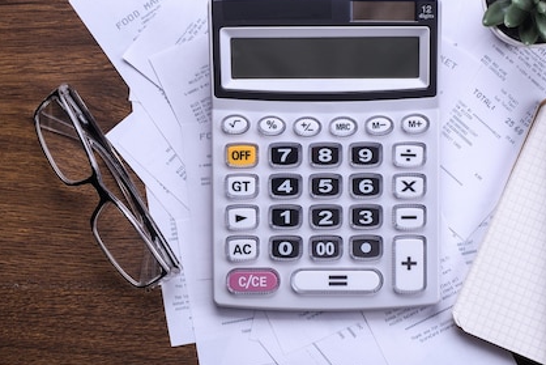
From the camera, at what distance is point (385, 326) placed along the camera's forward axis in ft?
2.39

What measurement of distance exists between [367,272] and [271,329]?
106 mm

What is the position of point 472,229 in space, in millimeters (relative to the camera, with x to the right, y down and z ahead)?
(180, 43, 724)

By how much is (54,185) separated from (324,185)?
249mm

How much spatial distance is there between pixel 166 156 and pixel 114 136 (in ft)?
0.16

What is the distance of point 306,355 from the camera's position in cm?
73

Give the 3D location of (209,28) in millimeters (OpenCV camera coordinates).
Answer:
(-54, -130, 685)

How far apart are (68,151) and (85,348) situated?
18 cm

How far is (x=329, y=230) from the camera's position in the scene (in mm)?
697

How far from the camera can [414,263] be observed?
2.28 ft

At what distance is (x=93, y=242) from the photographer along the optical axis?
75 cm

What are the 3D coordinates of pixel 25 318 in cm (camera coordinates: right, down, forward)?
(-22, 12, 75)

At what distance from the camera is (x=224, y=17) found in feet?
2.22

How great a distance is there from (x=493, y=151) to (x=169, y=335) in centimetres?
34

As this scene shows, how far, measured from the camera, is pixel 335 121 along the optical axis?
69 centimetres

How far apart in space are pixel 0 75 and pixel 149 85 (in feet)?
0.44

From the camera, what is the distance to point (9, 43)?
2.43 ft

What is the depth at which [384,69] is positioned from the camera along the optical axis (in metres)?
0.68
